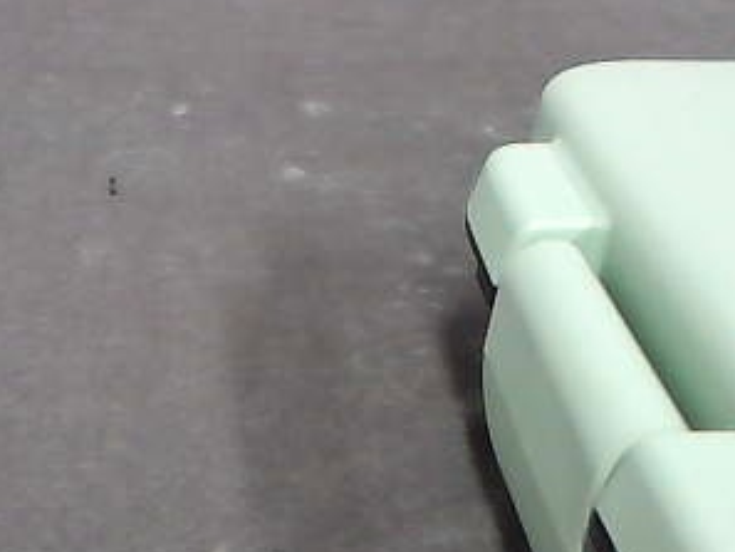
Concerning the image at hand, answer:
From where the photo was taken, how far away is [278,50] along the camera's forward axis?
0.594m

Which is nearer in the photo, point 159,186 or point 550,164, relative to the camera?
point 550,164

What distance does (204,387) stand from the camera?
33.6 centimetres

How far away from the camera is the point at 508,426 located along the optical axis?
281mm

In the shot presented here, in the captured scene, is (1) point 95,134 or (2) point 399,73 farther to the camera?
(2) point 399,73

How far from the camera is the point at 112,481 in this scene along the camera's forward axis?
0.296 meters

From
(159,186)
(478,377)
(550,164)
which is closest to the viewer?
(550,164)

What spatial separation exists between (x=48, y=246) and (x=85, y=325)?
5.7 centimetres

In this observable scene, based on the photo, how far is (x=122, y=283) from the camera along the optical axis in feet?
1.259

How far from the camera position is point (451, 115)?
1.736 feet

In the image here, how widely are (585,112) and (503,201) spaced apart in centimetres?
4.2

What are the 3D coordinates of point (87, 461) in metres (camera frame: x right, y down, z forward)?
(-0.077, 0.051, 0.302)

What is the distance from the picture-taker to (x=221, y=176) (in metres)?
0.461

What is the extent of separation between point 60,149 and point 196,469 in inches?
8.54

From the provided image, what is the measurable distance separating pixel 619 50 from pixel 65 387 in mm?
391

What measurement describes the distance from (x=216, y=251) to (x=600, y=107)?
0.153m

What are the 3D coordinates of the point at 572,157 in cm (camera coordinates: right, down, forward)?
(5.3, -3.1, 30.4)

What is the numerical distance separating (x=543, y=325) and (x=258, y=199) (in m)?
0.212

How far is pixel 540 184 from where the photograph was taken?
29.4 cm

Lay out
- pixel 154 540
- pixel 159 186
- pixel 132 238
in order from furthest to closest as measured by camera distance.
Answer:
pixel 159 186 → pixel 132 238 → pixel 154 540

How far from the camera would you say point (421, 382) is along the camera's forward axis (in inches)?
13.64

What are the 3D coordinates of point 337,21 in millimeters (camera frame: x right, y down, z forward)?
(-17, -143, 639)

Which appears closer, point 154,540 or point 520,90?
point 154,540
